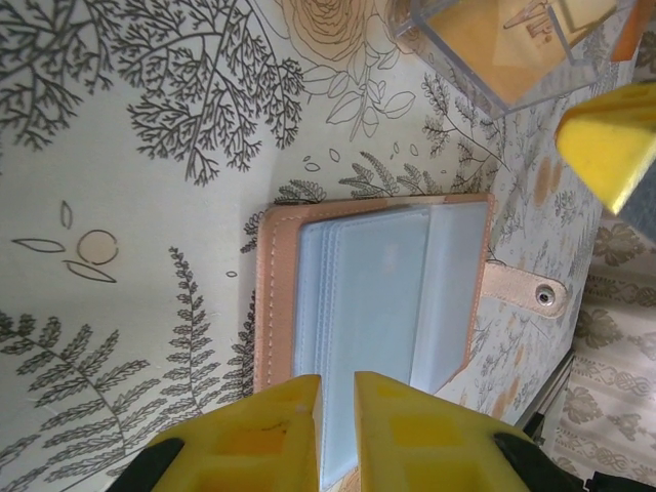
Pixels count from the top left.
**need distance the spot at (547, 459) to the spot at (84, 227)
In m, please. Round it.**
0.09 meters.

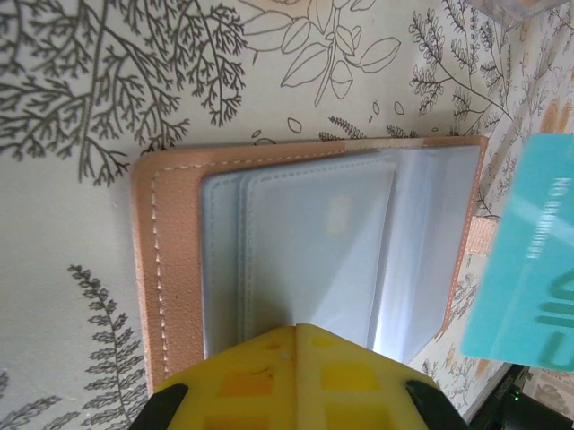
**need distance the spot at (458, 125) to the spot at (299, 294)
In m, please. Round it.**
0.11 meters.

